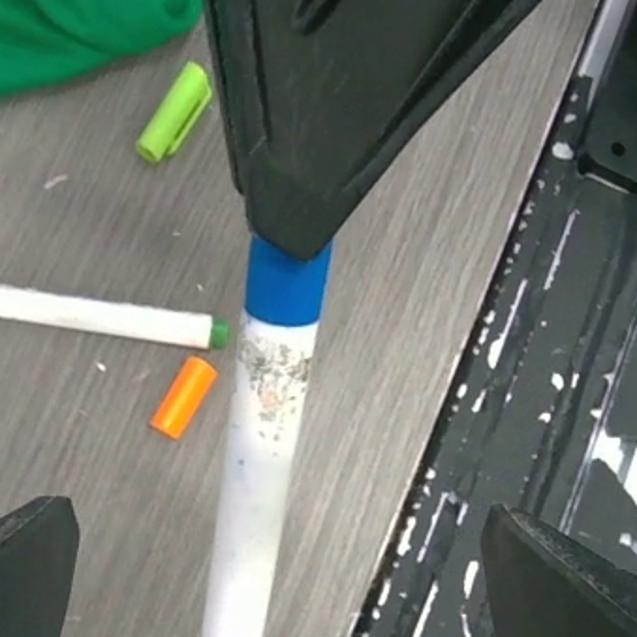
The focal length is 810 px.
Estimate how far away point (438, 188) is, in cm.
33.9
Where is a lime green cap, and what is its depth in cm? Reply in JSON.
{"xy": [190, 93], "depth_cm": 32.0}
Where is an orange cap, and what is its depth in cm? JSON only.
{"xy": [196, 376], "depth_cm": 30.4}
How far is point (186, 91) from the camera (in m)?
0.319
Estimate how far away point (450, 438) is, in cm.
32.3
